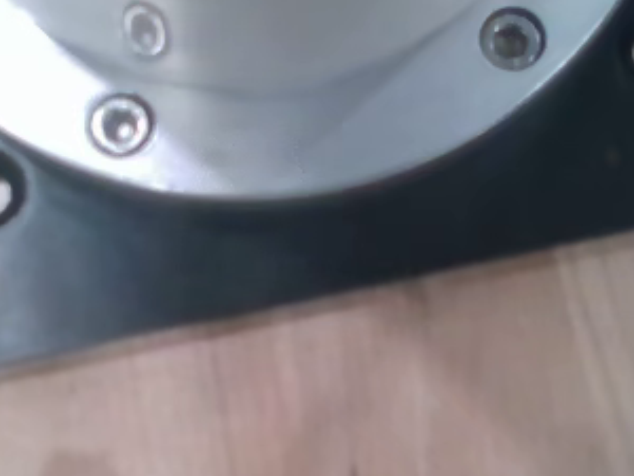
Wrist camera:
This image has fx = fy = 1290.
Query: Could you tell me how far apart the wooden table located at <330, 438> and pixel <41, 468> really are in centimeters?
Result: 4.1 centimeters
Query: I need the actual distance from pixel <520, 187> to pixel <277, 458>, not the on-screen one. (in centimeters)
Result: 5.1 centimeters
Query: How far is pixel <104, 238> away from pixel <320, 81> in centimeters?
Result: 3.8 centimeters
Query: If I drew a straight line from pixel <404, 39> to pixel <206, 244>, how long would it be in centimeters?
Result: 4.0 centimeters
